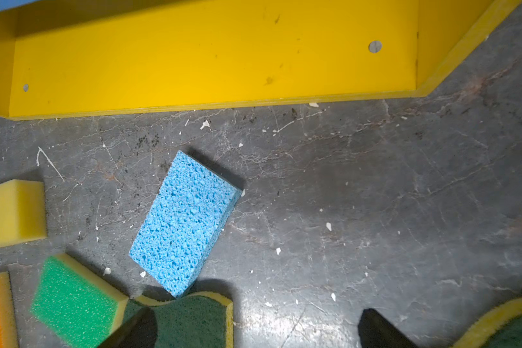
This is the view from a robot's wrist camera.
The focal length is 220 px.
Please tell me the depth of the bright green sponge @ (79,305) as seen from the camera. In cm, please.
approx. 24.0 centimetres
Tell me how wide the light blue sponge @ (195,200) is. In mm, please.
approx. 78 millimetres
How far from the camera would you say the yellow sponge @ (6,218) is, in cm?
approx. 26.5 centimetres
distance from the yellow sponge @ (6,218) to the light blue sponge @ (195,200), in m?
approx. 0.252 metres
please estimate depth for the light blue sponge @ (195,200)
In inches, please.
approx. 8.4 inches
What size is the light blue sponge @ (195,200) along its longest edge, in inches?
approx. 4.7 inches
